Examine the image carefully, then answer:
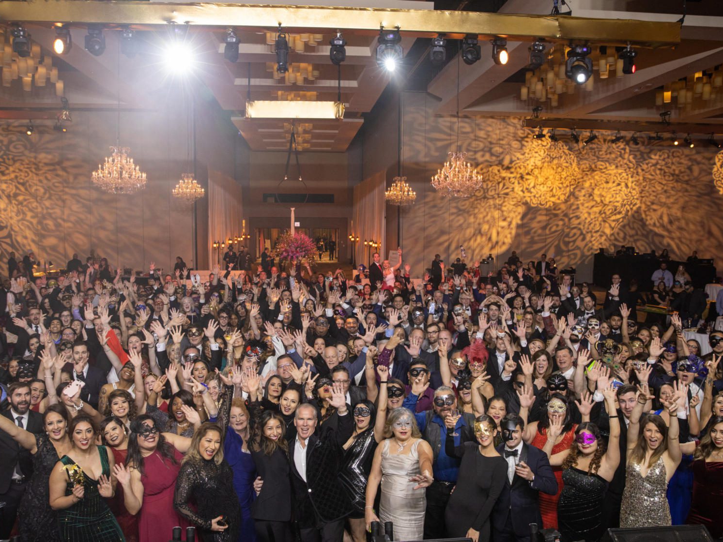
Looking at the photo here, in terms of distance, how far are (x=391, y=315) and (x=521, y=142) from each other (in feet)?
46.1

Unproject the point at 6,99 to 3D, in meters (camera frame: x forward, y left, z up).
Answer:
(12.43, 7.44, 3.59)

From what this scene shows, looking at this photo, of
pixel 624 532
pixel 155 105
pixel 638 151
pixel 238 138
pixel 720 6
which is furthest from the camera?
pixel 238 138

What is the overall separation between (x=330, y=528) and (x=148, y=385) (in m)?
1.70

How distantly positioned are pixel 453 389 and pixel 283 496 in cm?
157

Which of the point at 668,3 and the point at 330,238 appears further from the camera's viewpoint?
the point at 330,238

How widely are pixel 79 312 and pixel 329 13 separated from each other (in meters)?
4.97

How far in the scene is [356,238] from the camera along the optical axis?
2491 cm

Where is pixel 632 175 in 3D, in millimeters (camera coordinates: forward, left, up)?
(19131, -8540, 3004)

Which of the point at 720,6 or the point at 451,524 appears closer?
the point at 451,524

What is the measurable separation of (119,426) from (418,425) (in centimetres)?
192

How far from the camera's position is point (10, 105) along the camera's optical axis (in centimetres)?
1303

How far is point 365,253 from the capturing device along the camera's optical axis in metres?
21.9

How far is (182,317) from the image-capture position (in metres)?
6.68

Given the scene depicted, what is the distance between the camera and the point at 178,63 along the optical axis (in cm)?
624

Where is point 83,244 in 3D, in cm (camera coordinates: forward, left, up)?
(1760, 823, 80)

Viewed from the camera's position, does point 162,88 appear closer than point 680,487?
No

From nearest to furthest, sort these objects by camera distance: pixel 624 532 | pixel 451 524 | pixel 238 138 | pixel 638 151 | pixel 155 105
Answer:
pixel 624 532
pixel 451 524
pixel 155 105
pixel 638 151
pixel 238 138

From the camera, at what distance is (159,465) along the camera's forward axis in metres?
3.46

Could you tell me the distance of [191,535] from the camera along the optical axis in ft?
7.82

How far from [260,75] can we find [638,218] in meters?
13.5

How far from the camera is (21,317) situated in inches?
255

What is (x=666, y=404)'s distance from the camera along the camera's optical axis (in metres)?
3.79
